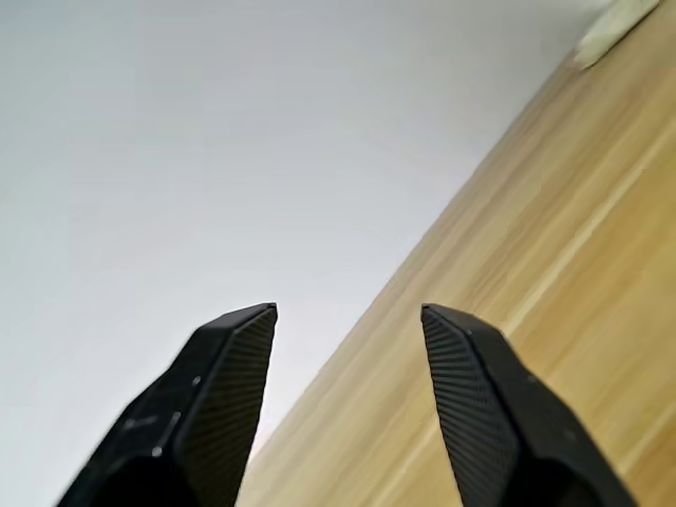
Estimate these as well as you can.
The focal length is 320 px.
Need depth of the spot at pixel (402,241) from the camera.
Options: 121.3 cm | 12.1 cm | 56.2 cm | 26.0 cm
56.2 cm
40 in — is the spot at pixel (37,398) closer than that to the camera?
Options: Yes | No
Yes
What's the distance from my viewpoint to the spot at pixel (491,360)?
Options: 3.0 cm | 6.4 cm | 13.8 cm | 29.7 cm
6.4 cm
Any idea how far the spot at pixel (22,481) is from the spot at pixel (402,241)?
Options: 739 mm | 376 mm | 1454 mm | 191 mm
739 mm
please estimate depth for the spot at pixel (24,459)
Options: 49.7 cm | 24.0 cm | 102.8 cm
49.7 cm
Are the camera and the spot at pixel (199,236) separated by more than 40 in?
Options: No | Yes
No
